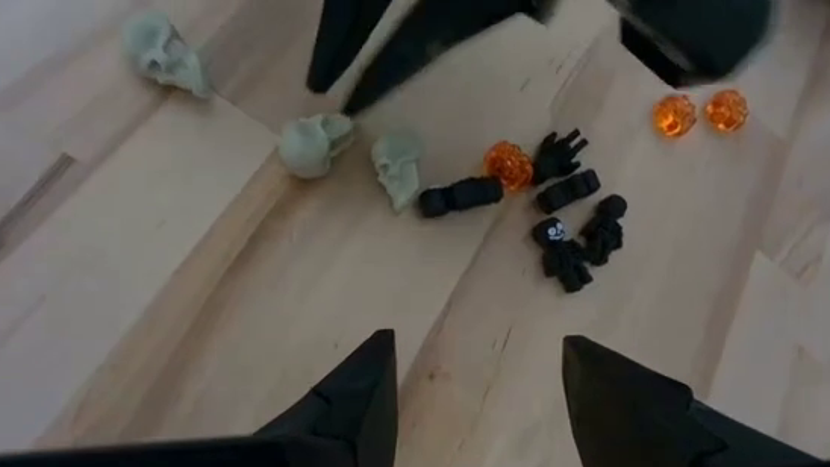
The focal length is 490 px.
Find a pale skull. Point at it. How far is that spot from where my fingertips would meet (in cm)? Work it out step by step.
Where the fingertips would meet: at (507, 363), depth: about 11.0 cm
Pale skull: at (164, 59), depth: about 17.4 cm
Ahead = object depth - fingertip depth = 17.4 - 11.0 = 6.4 cm
Right of the fingertips: about -11.7 cm
Down from the fingertips: about -9.7 cm
Distance = sqrt(ahead^2 + right^2 + down^2) = sqrt(6.4^2 + (-11.7)^2 + (-9.7)^2) = 16.5 cm
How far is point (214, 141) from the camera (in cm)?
19.1
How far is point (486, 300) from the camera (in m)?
0.215
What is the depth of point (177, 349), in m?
0.173
